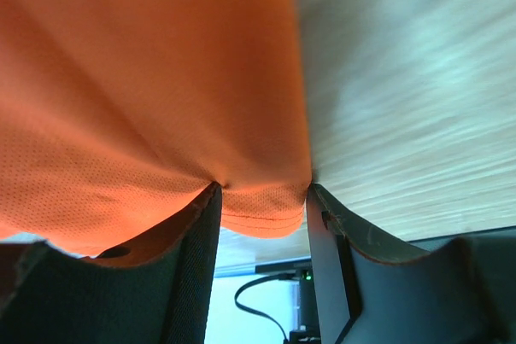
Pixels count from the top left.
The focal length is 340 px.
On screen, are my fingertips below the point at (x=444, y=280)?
No

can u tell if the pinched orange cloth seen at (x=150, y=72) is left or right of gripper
Left

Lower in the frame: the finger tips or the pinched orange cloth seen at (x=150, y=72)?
The finger tips

